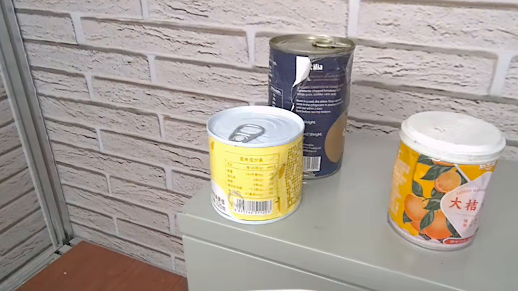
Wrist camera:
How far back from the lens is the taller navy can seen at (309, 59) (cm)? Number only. 30.2
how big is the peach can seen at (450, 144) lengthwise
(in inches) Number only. 3.6
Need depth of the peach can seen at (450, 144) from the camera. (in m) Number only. 0.242
